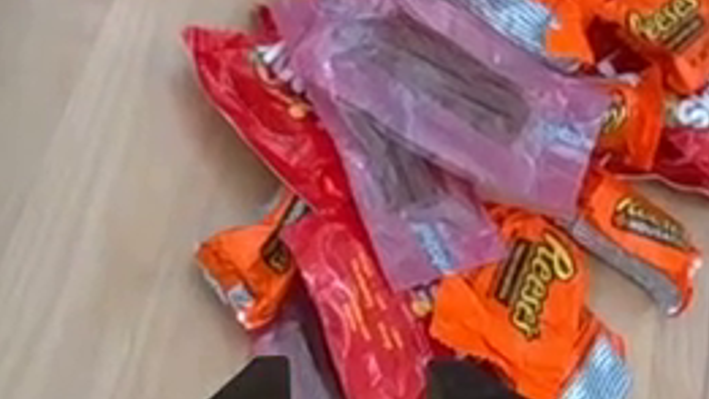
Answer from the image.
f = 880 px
> Let me check the distance from the orange candy @ [675, 20] to the pink wrapper @ [408, 61]. Reply in plain English.
The Euclidean distance from the orange candy @ [675, 20] to the pink wrapper @ [408, 61] measures 13.0cm.
> So which is further, the pink wrapper @ [408, 61] or the orange candy @ [675, 20]? Reply in plain English.
Comparing how far the pink wrapper @ [408, 61] and the orange candy @ [675, 20] are from the camera, the farther is the orange candy.
> Work out how long the pink wrapper @ [408, 61] is. Reply in plain English.
The longest measurement of the pink wrapper @ [408, 61] is around 12.1cm.
